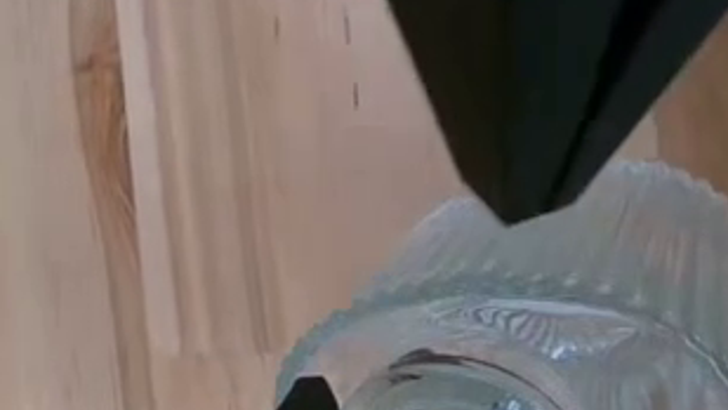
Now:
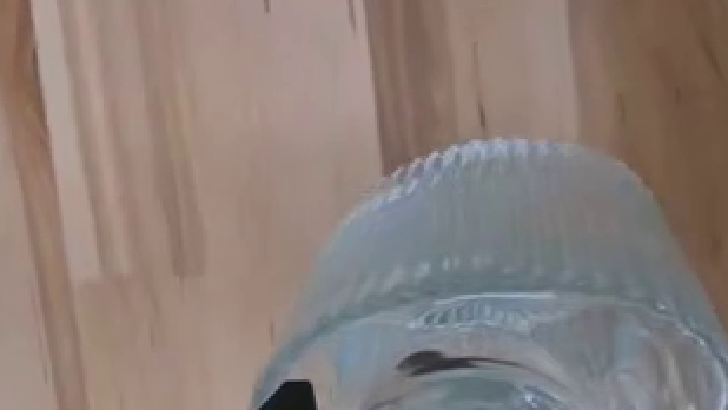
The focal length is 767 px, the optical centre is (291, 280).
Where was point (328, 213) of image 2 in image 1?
hidden
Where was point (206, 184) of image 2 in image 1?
[289, 267]
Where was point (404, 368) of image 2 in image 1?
moved
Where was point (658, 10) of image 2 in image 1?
out of view
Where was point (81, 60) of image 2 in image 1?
[171, 143]
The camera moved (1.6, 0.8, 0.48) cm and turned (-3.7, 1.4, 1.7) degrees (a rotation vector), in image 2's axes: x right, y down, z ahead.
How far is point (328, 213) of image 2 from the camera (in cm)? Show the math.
Match in image 1: hidden, so can't triangulate
Depth: about 18.6 cm
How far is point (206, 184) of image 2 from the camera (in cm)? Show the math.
Match in image 1: (289, 267)
Lens distortion: small
With the camera's turn undone = (289, 267) rotated by (3.7, -1.4, -1.7) degrees = (269, 218)
Shift in x = 269 - 206 = 63 px
Pixels from centre = 269 - 291 = -22 px
Depth = (focal length * move right - pixels from centre * move ahead) / shift = (767 * 1.6 - (-22) * 0.48) / 63 = (1227.2 - (-10.56)) / 63 = 1237.76 / 63 = 19.6 cm
